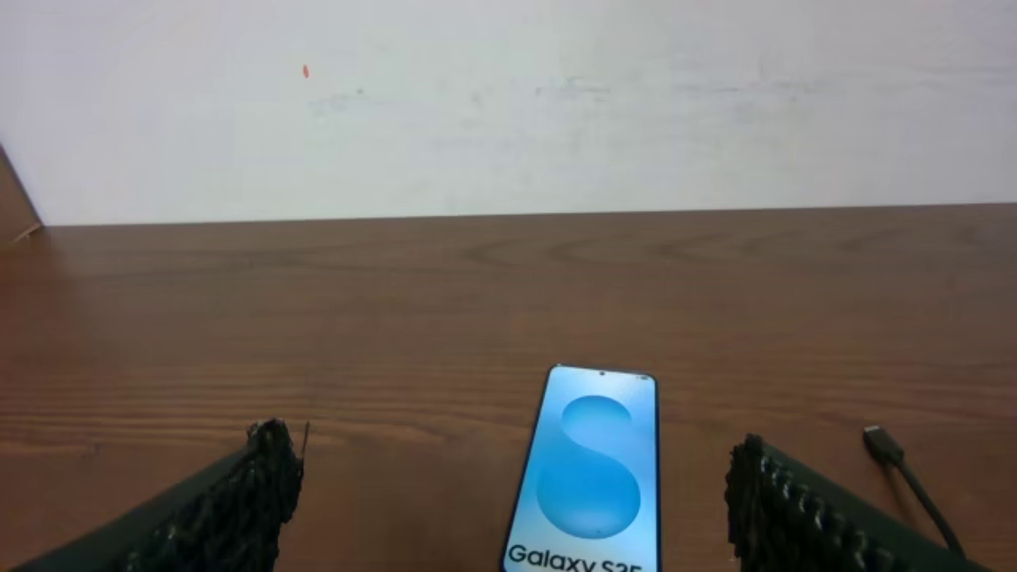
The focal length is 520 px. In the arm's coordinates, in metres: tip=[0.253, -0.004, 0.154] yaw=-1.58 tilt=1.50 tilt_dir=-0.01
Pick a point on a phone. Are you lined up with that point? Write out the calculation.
Phone: at (583, 529)
Where the gripper would land, going straight down: below the picture
Gap right in the picture: about 0.034 m
Gap up in the picture: about 0.094 m
Picture right, in the arm's axes = (cos(yaw), sin(yaw)) = (cos(-1.58), sin(-1.58)) = (-0.009, -1.000)
Picture up, in the arm's axes = (-sin(yaw), cos(yaw)) = (1.000, -0.009)
Move = gap right * picture right + gap up * picture up = 0.034 * (-0.009, -1.000) + 0.094 * (1.000, -0.009) = (0.094, -0.035) m
Target = tip + move = (0.253, -0.004) + (0.094, -0.035) = (0.347, -0.039) m
Length of the move = sqrt(0.094^2 + (-0.035)^2) = 0.100 m
Lined up (within 0.02 m)? 0.100 >= 0.02, so no
